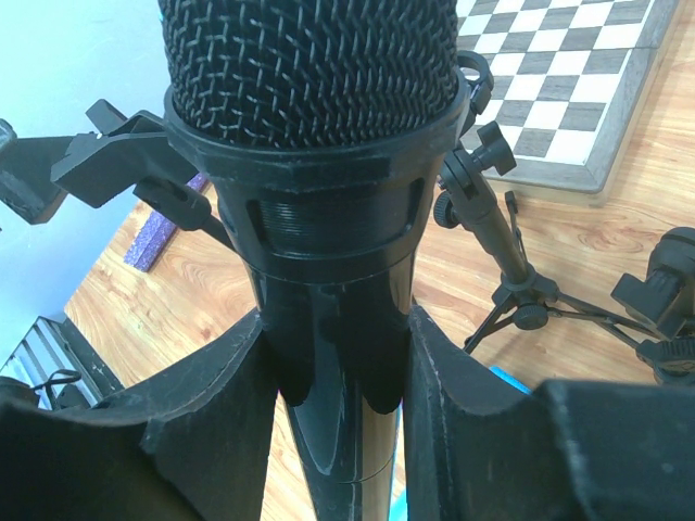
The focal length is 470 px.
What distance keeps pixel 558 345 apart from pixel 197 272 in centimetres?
45.0

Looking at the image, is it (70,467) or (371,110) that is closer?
(70,467)

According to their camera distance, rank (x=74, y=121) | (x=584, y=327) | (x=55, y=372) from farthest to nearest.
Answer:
(x=74, y=121)
(x=55, y=372)
(x=584, y=327)

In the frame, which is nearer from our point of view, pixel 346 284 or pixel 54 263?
pixel 346 284

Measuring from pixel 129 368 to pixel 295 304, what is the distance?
584mm

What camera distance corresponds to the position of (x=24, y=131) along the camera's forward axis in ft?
2.247

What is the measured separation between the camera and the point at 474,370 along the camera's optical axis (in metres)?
0.089

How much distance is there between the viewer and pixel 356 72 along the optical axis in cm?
6.9

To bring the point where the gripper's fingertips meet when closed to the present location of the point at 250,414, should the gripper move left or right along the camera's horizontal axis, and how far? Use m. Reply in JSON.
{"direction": "left", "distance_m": 0.018}

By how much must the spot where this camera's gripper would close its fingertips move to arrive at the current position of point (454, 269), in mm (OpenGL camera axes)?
(100, 9, -269)

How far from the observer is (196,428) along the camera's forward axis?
0.237 ft

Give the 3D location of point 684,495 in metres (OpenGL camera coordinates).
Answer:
(0.021, -0.015, -0.029)

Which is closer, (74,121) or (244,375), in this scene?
(244,375)

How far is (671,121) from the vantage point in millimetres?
374

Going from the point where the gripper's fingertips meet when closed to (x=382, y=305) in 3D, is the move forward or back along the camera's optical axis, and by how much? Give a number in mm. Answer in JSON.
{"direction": "back", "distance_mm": 47}

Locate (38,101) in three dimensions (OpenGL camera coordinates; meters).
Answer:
(-0.455, 0.234, -0.685)

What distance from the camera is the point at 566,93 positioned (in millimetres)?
408

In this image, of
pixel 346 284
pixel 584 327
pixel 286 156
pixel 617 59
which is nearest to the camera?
pixel 286 156

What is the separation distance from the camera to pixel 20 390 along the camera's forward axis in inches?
20.47

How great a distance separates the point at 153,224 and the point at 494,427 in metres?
0.696

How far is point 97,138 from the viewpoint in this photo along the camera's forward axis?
0.316m

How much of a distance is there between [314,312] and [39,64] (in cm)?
78.0

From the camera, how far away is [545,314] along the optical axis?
30.4 cm

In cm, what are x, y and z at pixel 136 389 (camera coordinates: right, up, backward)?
(-3.7, -2.2, -8.1)

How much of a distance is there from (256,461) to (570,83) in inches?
16.81

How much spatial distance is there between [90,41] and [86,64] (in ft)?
0.113

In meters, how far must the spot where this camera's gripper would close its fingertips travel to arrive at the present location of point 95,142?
0.254
